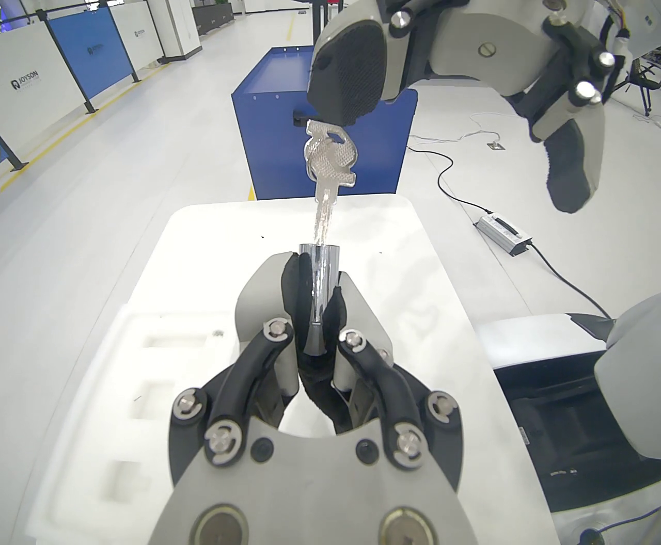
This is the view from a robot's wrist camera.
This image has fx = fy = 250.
<question>Need to know if the point at column 482, row 389 is further from the camera than the point at column 50, row 262. Answer yes or no.</question>
<answer>No.</answer>
<question>Could you tell me how far apart the point at column 473, row 189 and the point at column 160, row 259 really are, in feet?</question>
<answer>6.4</answer>
<question>Tell me the distance between the camera and the point at column 553, row 292. [feet]</question>
<answer>3.7</answer>
<question>am i right that the point at column 158, row 39 is further from camera than the point at column 160, row 259
Answer yes or no.</question>
<answer>Yes.</answer>
<question>Which of the point at column 473, row 189 and the point at column 204, row 111 is at the greater distance from the camera?</question>
<answer>point at column 204, row 111</answer>
<question>What is the true 3D distance from the point at column 204, row 111 to the point at column 553, row 292, in feet?</question>
<answer>11.7</answer>
